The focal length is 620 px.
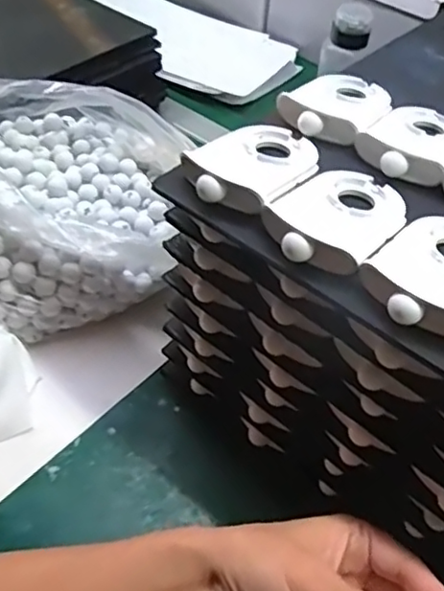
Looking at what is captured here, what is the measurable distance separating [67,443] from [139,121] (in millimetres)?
275

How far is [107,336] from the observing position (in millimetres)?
515

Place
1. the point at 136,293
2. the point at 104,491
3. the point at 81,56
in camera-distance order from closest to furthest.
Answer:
the point at 104,491 < the point at 136,293 < the point at 81,56

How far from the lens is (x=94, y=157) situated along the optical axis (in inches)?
22.10

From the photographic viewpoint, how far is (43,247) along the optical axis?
1.523ft

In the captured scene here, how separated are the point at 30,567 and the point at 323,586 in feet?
0.515

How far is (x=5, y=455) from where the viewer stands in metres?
0.433

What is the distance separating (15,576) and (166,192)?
0.728ft

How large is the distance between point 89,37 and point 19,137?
0.642 ft

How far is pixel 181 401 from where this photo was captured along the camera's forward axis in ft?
1.566

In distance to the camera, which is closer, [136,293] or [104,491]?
[104,491]

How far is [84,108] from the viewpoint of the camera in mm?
584

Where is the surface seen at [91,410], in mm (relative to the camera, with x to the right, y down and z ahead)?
(-97, 86, 467)

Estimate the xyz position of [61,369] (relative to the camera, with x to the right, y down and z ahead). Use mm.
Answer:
(-125, 58, 492)

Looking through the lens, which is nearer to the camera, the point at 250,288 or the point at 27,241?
the point at 250,288

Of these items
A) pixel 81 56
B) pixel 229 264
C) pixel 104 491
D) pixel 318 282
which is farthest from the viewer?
pixel 81 56

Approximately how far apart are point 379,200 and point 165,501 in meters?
0.244

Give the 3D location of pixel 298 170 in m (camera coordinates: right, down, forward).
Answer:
(0.044, -0.073, 0.356)

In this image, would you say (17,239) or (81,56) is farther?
(81,56)

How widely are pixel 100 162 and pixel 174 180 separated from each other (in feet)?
0.722

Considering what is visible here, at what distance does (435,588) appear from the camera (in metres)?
0.307

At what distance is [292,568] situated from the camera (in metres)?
0.313

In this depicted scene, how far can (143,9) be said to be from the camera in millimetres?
921
